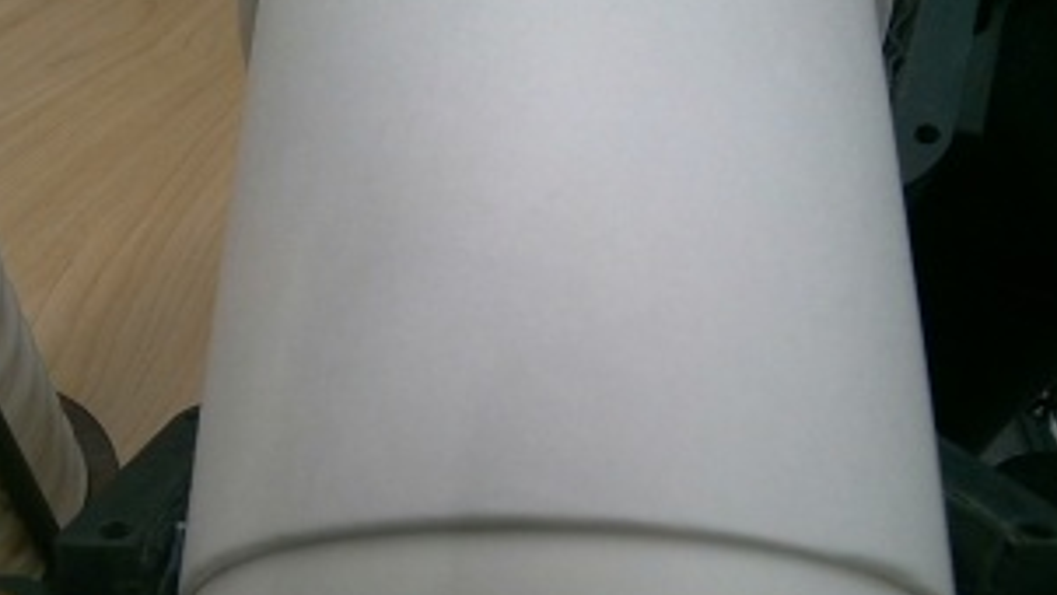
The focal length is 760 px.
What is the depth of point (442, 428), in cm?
5.4
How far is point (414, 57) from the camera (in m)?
0.062
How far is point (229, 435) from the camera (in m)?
0.064
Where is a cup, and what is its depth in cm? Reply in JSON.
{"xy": [568, 327], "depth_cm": 5.4}
